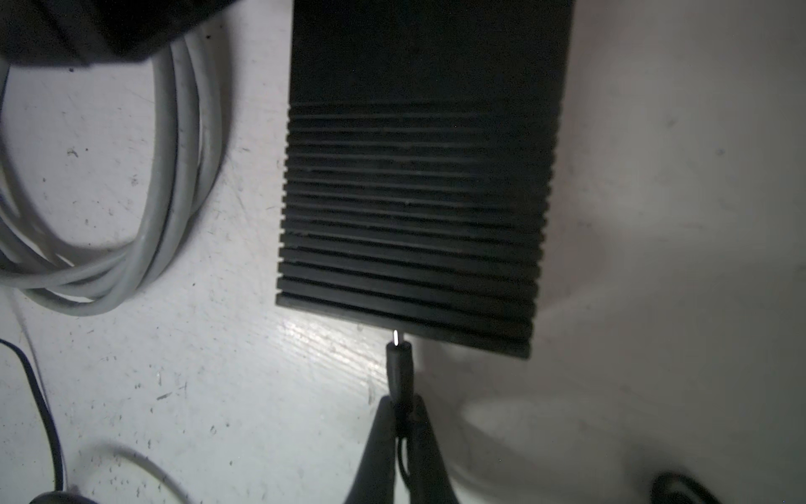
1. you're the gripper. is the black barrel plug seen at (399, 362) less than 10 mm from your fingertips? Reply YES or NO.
NO
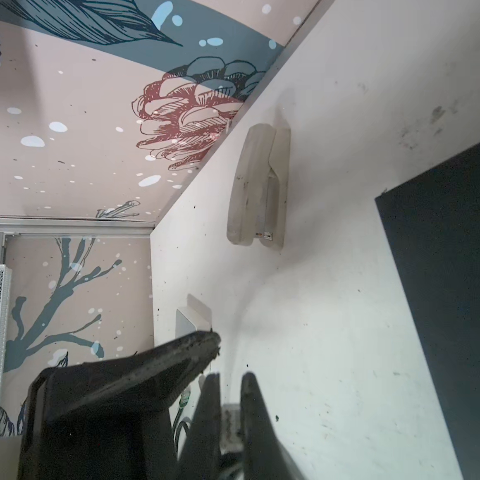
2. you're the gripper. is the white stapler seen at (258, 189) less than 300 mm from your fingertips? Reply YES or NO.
YES
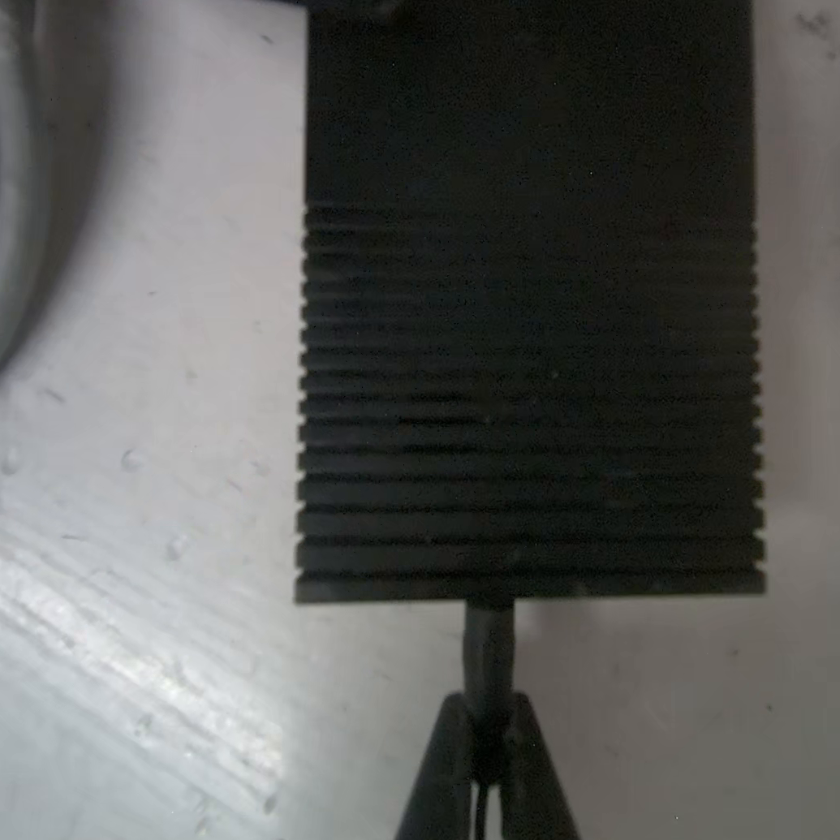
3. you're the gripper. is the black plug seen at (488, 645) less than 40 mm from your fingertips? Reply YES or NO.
YES
